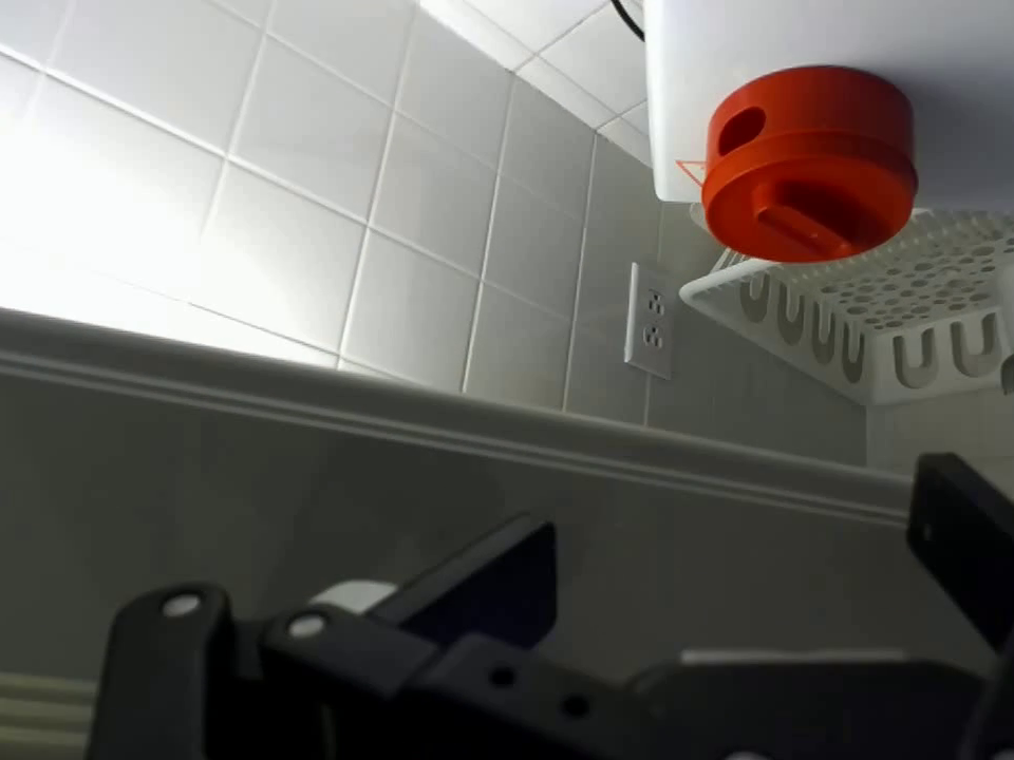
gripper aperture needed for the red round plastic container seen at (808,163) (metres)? roughly 0.112 metres
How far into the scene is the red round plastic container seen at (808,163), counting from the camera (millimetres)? roughly 410 millimetres
